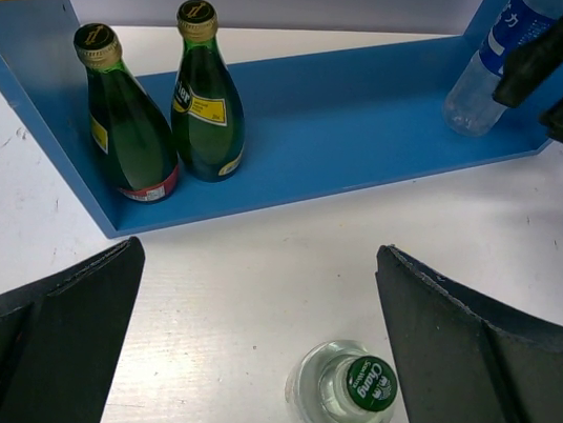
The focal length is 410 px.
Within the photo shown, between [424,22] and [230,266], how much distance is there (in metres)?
0.438

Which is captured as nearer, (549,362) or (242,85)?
(549,362)

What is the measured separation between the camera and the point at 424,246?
0.432m

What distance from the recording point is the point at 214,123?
35.4 centimetres

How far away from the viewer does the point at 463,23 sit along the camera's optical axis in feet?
1.894

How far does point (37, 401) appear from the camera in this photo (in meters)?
0.085

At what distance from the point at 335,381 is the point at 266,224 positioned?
0.715 feet

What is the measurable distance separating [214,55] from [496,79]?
286 mm

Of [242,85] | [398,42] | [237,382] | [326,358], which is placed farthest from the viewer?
[398,42]

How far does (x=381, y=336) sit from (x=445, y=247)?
0.394 ft

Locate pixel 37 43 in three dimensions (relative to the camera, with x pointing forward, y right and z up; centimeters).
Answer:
(25.2, -15.4, 10.6)

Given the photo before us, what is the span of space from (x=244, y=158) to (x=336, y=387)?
0.279 meters

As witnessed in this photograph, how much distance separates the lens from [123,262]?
0.132 m

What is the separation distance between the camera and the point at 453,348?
88 mm

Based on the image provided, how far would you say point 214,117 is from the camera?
0.350 metres

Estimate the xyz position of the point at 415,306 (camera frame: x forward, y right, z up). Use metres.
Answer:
(0.111, 0.036, -0.025)

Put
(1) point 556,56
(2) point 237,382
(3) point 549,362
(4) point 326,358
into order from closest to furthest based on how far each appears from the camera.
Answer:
(3) point 549,362 → (4) point 326,358 → (1) point 556,56 → (2) point 237,382

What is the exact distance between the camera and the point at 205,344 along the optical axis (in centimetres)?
37.1

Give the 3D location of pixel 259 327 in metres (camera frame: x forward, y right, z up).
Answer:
(0.382, -0.020, -0.107)

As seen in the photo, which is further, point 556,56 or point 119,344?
point 556,56

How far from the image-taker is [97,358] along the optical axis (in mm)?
114

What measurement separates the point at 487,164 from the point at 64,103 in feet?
1.465

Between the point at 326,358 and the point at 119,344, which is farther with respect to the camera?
the point at 326,358
